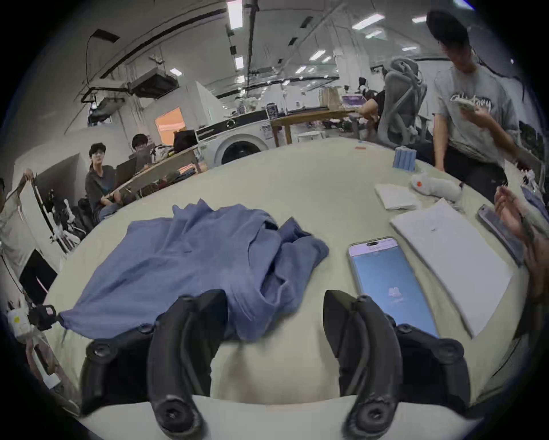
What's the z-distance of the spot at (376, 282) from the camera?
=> about 14.4 centimeters
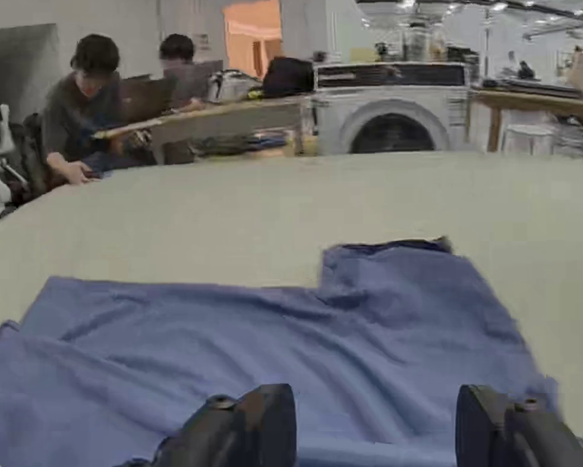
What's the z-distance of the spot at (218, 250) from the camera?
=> about 52.3 centimeters
